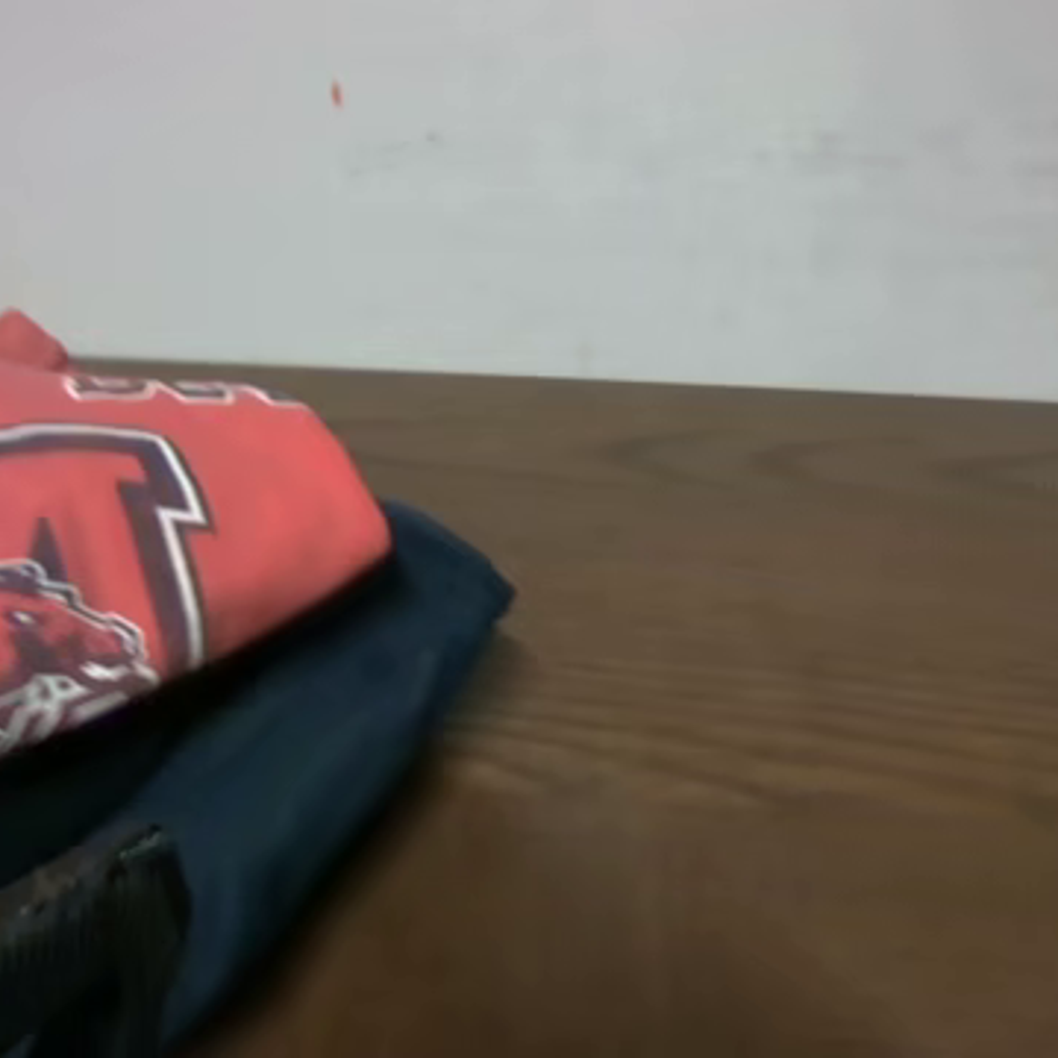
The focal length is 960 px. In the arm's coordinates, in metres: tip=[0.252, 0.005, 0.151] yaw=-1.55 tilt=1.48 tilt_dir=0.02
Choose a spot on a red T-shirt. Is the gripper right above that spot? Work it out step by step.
Red T-shirt: at (1, 533)
Going straight down, the gripper lands: below the picture
Error right in the picture ≈ -0.133 m
Error up in the picture ≈ 0.107 m
Picture right, in the arm's axes = (cos(yaw), sin(yaw)) = (cos(-1.55), sin(-1.55)) = (0.021, -1.000)
Picture up, in the arm's axes = (-sin(yaw), cos(yaw)) = (1.000, 0.021)
Move = error right × picture right + error up × picture up = -0.133 × (0.021, -1.000) + 0.107 × (1.000, 0.021) = (0.104, 0.135) m
Target = tip + move = (0.252, 0.005) + (0.104, 0.135) = (0.356, 0.140) m
Length of the move = √(0.104² + 0.135²) = 0.170 m
Lined up (within 0.02 m)? 0.170 ≥ 0.02, so no
